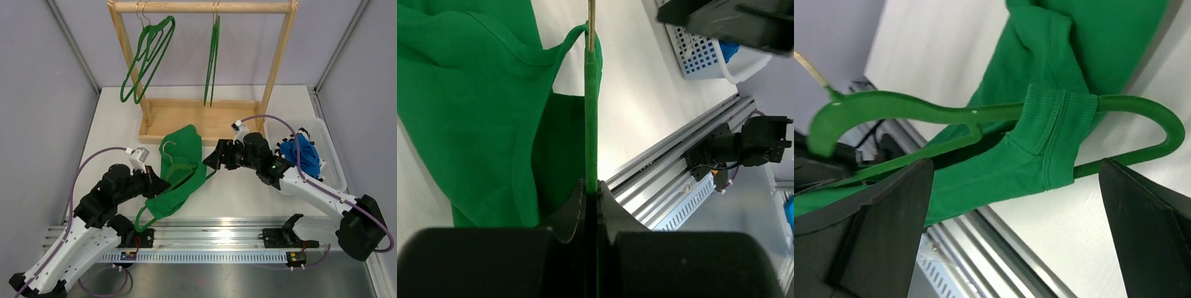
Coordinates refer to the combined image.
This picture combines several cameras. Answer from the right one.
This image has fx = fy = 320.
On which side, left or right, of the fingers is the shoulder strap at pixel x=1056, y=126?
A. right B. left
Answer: A.
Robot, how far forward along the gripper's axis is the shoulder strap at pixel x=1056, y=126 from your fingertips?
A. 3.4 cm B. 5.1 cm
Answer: B.
